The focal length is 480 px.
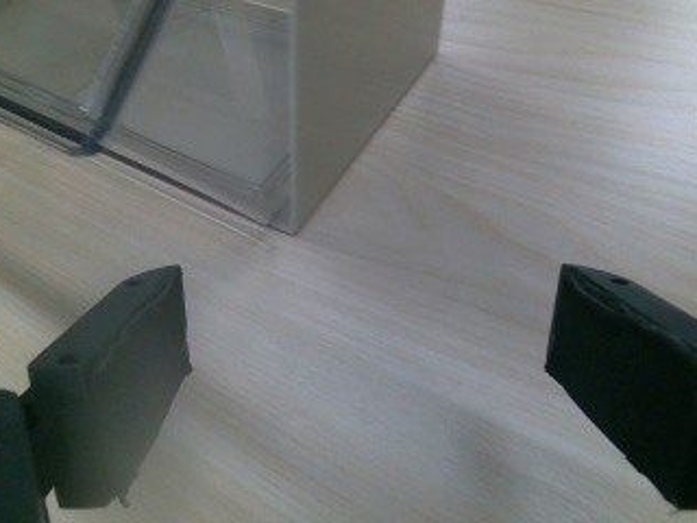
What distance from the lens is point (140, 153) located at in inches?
8.38

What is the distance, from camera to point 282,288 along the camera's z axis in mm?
171

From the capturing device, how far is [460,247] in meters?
0.18

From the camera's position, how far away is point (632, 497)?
0.14 m

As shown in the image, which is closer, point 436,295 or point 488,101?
point 436,295

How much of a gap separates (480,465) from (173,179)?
16.3 cm

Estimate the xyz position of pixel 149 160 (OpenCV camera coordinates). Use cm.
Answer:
(-9.1, -4.6, 21.0)

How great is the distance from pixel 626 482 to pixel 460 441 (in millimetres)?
47

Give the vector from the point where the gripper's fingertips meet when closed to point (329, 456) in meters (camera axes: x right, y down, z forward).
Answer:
(-0.009, 0.052, 0.029)

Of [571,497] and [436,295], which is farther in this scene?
[436,295]

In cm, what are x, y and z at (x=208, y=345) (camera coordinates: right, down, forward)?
(-4.9, 2.9, 16.1)

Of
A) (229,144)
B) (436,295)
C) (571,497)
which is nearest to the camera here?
(571,497)

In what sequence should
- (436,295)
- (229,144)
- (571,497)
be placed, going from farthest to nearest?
(229,144), (436,295), (571,497)

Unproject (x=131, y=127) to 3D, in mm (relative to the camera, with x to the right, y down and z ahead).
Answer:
(-104, -65, 222)

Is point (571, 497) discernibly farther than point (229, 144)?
No

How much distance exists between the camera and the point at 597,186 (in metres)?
0.19

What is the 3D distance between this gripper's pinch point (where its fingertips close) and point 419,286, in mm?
62

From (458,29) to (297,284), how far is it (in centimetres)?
16.6

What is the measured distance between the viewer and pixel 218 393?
0.502ft

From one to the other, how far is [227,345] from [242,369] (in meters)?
0.01

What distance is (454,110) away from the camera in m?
0.21

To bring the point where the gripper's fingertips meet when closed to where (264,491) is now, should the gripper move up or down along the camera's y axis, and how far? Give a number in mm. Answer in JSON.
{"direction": "down", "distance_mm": 61}

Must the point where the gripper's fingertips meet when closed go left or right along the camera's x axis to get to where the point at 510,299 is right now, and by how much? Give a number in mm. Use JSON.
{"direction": "right", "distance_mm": 53}

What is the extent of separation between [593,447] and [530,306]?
0.05 m

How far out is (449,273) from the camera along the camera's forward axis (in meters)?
0.17

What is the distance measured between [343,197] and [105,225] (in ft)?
0.32

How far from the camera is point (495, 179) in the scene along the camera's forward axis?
194 mm
